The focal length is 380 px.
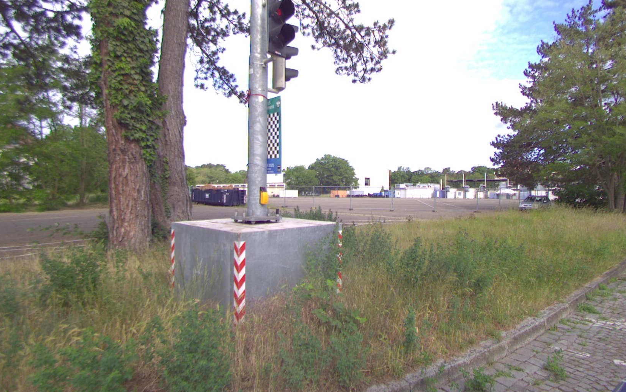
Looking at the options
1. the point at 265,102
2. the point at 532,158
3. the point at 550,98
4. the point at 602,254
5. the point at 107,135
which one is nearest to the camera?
the point at 265,102

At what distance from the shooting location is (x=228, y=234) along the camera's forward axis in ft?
11.7

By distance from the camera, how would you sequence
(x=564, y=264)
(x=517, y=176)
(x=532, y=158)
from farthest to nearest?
(x=517, y=176) > (x=532, y=158) > (x=564, y=264)

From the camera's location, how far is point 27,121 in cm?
2125

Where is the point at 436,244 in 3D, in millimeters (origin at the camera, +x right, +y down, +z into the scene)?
(2867, 1094, 8681)

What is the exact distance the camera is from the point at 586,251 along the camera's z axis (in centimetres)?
820

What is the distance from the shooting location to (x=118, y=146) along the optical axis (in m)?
6.14

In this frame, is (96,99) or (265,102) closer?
(265,102)

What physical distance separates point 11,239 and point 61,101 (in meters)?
3.96

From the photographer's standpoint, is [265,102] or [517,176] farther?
[517,176]

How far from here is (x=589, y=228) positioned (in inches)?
379

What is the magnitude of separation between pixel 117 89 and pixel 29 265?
10.0 feet

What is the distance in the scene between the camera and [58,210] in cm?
2318

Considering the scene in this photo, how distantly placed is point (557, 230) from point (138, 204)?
430 inches

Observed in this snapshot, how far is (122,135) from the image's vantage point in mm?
6071

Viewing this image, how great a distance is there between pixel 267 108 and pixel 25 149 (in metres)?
24.8

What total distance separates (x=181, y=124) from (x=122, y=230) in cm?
267

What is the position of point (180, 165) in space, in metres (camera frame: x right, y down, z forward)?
(-2.66, -0.60, 7.74)

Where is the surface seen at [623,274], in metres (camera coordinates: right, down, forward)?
(6.39, 1.55, 7.55)

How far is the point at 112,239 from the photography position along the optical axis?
248 inches

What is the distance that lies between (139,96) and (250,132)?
8.97 ft

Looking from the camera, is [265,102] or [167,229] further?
[167,229]

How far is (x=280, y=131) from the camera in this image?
430 centimetres
